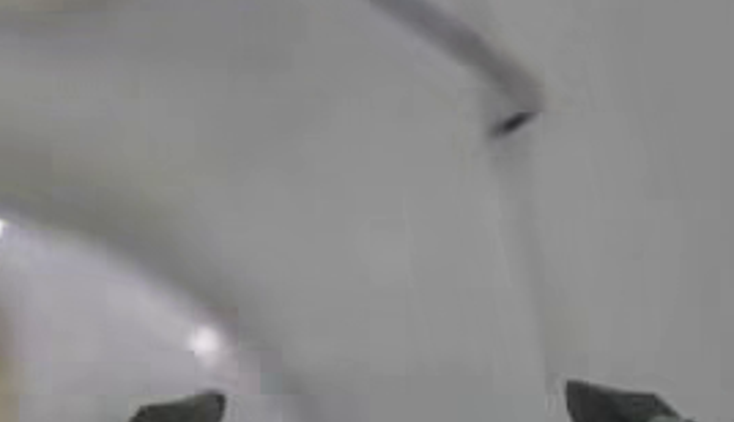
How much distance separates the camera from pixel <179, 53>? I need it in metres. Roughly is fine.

0.44 metres

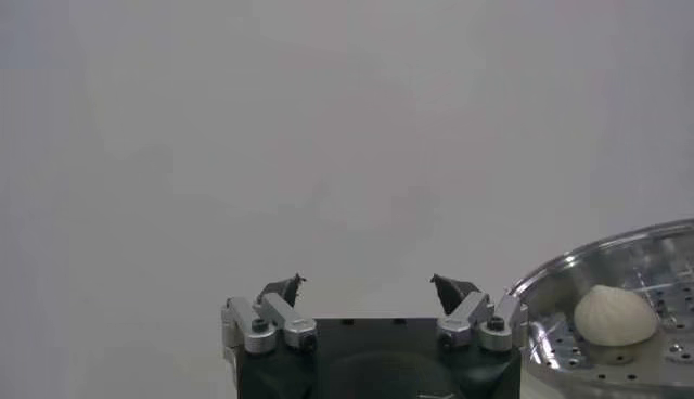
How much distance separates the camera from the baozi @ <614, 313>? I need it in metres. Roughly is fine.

0.38 metres

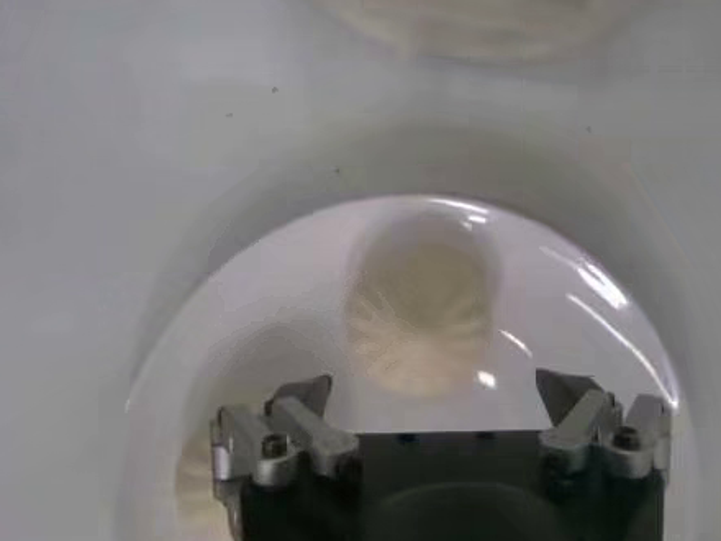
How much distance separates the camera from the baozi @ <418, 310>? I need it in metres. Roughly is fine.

0.28 metres

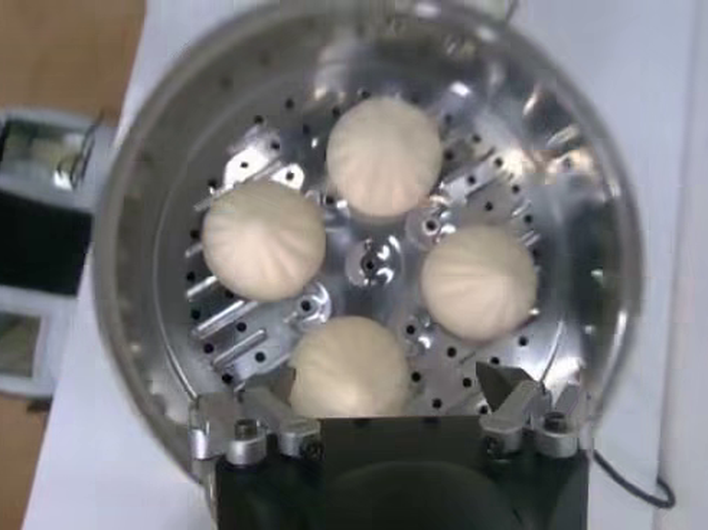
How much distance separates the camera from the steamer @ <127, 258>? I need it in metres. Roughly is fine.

0.27 metres

